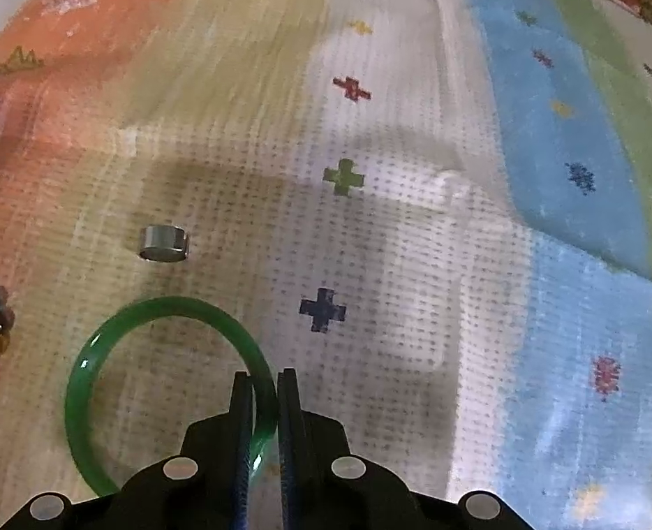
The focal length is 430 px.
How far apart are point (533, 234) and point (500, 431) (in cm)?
8.4

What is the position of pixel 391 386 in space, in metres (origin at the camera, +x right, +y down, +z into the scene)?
(0.023, 0.042, 0.145)

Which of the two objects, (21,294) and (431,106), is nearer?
(21,294)

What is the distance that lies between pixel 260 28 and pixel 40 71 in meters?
0.123

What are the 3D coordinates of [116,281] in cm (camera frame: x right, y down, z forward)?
(-7.6, 0.5, 14.3)

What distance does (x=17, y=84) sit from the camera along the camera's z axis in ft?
0.535

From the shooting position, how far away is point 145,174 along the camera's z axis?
0.532 feet

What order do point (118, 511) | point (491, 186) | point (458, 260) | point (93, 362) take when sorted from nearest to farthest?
point (118, 511) < point (93, 362) < point (458, 260) < point (491, 186)

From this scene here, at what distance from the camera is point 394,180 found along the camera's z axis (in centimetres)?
17.7

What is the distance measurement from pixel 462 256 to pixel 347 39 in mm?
137

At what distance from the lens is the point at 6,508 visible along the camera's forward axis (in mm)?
100

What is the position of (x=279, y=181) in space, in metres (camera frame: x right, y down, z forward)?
(-0.018, -0.034, 0.170)

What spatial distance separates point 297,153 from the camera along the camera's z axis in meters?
0.175

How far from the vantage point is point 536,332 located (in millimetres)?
164

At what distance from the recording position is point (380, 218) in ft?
0.557

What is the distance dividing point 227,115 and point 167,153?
0.104 feet

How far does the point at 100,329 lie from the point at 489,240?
155mm

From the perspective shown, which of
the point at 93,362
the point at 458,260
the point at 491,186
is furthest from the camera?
the point at 491,186

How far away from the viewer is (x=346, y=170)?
6.90 inches

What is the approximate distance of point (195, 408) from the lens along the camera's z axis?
5.14 inches

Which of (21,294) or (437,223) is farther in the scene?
(437,223)

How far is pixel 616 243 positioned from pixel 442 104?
0.404 feet

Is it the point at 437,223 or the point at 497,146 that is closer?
the point at 437,223
